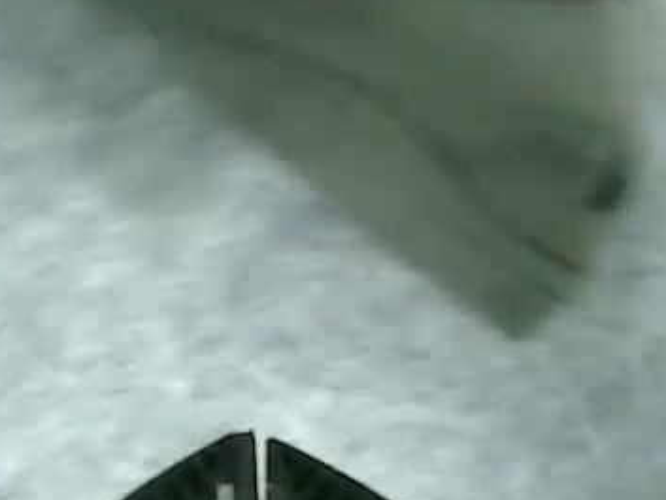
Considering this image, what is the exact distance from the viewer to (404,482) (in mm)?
192

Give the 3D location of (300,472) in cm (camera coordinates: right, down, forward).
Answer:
(-0.5, 3.3, 12.4)

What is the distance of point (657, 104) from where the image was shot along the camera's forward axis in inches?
6.34

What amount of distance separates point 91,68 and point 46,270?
3.9cm

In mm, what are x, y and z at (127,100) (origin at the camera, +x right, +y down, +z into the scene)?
(-35, -25, 147)

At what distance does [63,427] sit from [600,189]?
4.64 inches

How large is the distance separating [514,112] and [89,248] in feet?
0.268

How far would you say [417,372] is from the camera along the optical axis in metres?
0.180

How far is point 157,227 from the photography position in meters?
0.157

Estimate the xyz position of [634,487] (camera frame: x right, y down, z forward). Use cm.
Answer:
(7.2, 5.7, 20.2)

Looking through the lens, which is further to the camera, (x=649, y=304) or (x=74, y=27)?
(x=649, y=304)

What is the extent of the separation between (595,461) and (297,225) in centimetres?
9.4

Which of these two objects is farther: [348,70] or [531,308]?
[531,308]

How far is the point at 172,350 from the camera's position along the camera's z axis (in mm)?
169

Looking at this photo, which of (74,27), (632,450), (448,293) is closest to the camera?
(74,27)

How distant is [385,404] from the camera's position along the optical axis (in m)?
0.182

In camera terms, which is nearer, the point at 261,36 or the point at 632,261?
the point at 261,36

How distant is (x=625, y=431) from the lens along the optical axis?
0.194m

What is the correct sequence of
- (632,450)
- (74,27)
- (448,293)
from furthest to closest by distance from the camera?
(632,450)
(448,293)
(74,27)

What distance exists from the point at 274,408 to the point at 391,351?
1.09 inches

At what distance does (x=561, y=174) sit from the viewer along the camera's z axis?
164 mm

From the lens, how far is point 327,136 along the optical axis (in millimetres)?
154

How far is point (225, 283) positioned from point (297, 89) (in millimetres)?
40
